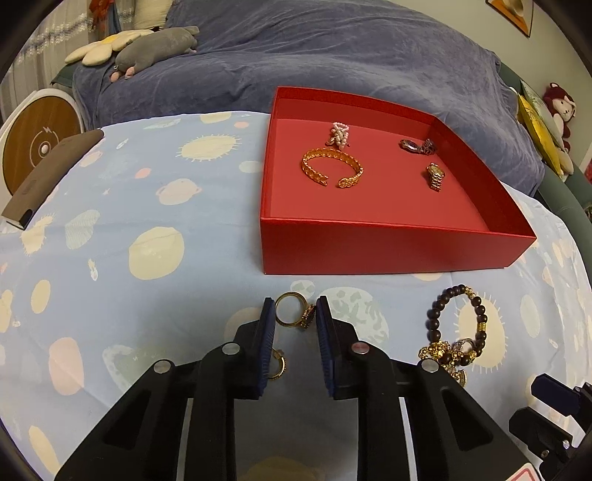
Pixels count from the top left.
### Find the distance between the surface at (448, 191) and the camera.
Approx. 21.9 cm.

### What's the distance to the surface at (257, 96) from the camera position?
Approx. 59.3 cm.

### What's the spatial distance between the surface at (257, 96) and the surface at (448, 191)?
Approx. 63.1 cm.

### What is the depth value of the surface at (365, 74)?
Approx. 57.0 cm.

### For this image, is the surface at (291, 335) less than 6 cm away from the camera?
No.

